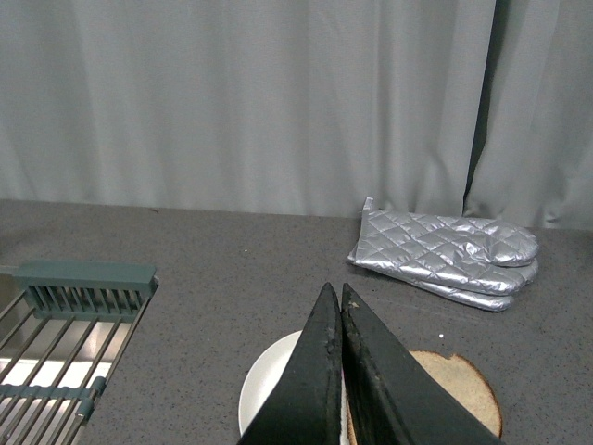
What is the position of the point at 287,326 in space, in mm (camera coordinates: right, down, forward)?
(-10, 121, 452)

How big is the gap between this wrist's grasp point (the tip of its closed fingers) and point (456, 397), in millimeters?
312

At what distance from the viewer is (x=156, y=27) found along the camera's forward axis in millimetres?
527

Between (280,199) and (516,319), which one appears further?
(280,199)

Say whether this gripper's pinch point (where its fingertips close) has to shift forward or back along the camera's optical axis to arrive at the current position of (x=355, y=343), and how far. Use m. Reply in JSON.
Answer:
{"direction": "back", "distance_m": 0.025}

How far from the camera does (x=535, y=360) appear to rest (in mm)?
422

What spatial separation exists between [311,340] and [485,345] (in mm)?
442

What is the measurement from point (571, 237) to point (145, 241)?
71.6 centimetres

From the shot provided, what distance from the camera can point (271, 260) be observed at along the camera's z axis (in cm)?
55.8

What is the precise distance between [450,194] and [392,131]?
15.0 cm

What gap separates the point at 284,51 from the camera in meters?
0.530

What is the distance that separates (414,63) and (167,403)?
53.3cm

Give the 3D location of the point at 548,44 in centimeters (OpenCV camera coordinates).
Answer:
(33.8, -24.6, 49.0)

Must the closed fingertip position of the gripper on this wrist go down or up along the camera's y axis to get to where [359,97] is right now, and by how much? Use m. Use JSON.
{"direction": "up", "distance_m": 0.214}

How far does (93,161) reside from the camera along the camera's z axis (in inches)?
25.57

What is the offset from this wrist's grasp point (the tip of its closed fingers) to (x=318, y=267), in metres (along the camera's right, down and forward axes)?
(0.022, 0.040, 0.447)

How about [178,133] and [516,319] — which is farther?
[178,133]

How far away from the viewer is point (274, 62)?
539 mm

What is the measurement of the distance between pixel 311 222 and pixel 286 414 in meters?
0.590

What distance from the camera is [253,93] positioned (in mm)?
565

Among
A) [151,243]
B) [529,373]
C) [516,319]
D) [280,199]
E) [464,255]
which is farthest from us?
[280,199]

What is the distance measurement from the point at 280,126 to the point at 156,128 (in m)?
0.206

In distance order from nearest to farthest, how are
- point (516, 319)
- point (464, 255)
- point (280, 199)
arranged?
1. point (516, 319)
2. point (464, 255)
3. point (280, 199)

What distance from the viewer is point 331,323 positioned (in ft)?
0.264

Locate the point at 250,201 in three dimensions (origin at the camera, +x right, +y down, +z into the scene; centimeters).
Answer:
(-8.2, -4.7, 66.6)

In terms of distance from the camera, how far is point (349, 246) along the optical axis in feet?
1.952

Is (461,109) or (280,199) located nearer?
(461,109)
